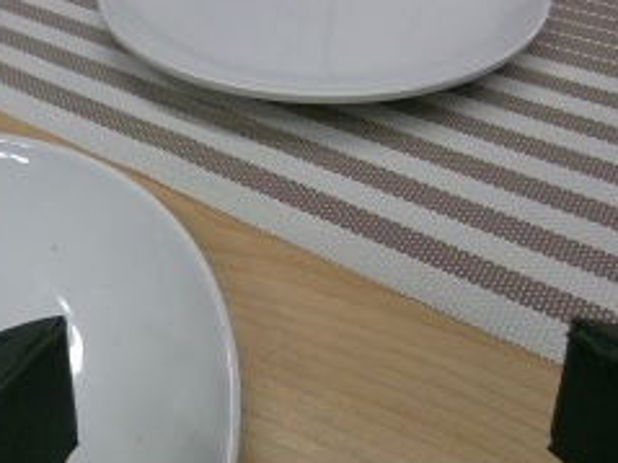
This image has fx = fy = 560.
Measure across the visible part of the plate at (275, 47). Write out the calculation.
Physical size ≈ 15.1 cm
Opposite edges: (127, 49), (523, 49)
Size in the image = 523 - 127 = 396 px
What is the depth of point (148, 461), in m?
0.126
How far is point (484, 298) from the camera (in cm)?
16.6
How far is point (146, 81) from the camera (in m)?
0.238
